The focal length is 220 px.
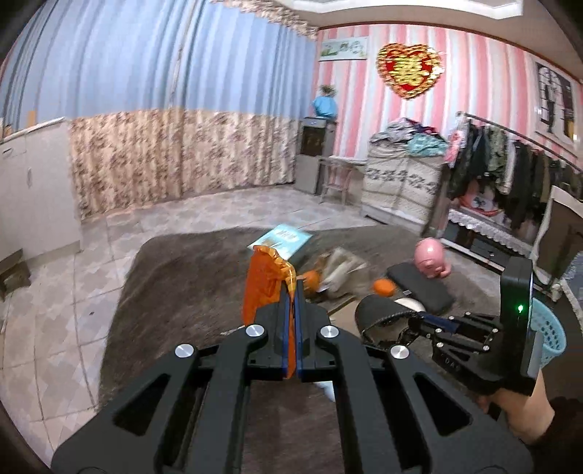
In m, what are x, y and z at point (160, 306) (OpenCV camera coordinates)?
(-0.190, 0.107, 0.276)

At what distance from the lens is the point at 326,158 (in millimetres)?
2528

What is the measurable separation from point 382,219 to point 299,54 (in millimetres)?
2424

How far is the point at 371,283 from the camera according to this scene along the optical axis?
0.403 m

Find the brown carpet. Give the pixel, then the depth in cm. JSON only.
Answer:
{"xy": [175, 277], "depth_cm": 33.6}

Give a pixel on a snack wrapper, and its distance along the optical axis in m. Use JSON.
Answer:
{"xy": [264, 284], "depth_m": 0.137}

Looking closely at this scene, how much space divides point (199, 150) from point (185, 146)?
0.177 m

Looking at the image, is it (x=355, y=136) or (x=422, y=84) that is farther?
(x=355, y=136)

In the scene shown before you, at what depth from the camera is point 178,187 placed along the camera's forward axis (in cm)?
207.4

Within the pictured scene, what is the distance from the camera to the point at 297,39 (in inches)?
86.82

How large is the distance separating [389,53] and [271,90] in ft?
5.201

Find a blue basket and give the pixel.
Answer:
(548, 335)

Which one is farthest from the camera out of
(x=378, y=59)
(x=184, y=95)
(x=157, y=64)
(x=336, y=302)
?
(x=378, y=59)

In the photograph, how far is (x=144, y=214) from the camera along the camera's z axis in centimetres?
169.4

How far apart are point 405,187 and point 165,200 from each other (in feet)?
7.716

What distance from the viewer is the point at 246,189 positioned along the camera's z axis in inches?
106.41

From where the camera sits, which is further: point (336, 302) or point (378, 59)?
point (378, 59)

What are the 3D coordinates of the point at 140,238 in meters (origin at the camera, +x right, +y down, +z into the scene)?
(-1.075, 0.044, 1.343)

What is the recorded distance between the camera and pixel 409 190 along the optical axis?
6.249ft

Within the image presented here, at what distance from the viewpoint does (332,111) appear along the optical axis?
101.31 inches
